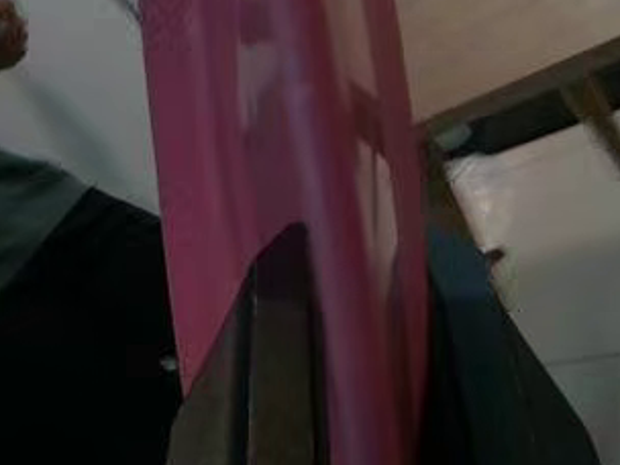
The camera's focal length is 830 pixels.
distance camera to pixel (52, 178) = 102.3 cm
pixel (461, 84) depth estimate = 54.5 cm
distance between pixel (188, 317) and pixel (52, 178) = 89.0 cm
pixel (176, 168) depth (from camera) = 18.4 cm
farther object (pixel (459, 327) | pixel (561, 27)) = pixel (561, 27)
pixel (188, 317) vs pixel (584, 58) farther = pixel (584, 58)
